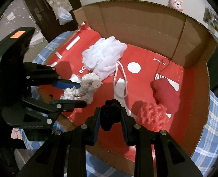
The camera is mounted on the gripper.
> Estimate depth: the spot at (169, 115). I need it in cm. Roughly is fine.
about 14 cm
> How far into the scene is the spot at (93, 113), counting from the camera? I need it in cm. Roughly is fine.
about 17 cm
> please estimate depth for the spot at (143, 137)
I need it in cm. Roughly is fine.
about 6 cm
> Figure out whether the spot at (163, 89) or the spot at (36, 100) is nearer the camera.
the spot at (36, 100)
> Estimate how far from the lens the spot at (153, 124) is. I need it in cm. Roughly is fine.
about 9 cm
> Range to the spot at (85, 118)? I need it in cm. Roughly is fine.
about 16 cm
